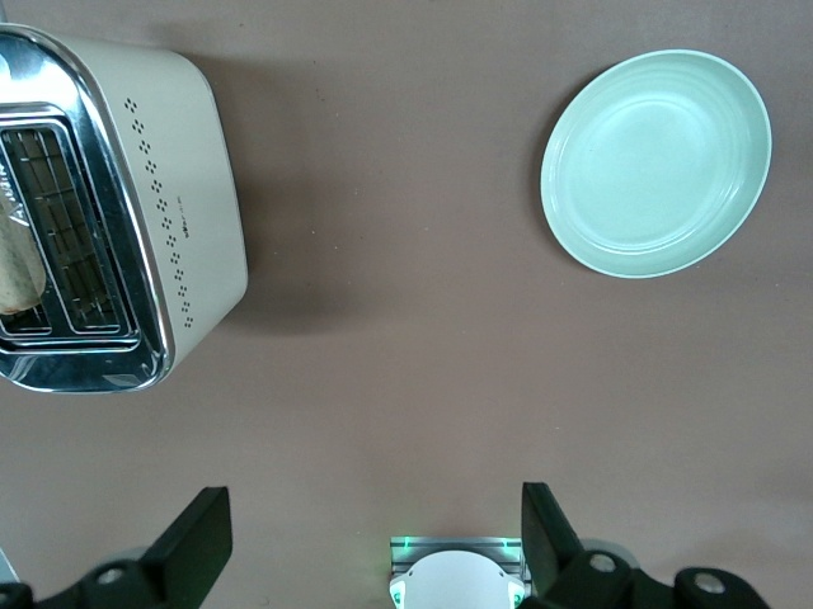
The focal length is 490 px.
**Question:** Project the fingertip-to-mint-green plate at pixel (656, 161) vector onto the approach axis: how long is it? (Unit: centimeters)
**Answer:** 30.5 cm

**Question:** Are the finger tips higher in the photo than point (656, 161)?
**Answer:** No

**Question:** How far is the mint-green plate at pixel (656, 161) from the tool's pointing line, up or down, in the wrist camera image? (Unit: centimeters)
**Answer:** Up: 17.3 cm

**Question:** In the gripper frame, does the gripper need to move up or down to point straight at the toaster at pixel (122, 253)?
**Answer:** Up

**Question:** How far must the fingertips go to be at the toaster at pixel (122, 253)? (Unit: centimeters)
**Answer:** 26.8 cm

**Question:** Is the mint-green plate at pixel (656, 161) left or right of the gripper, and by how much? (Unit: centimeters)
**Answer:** Right: 23.7 cm

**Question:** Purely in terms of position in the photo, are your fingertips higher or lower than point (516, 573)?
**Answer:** Higher

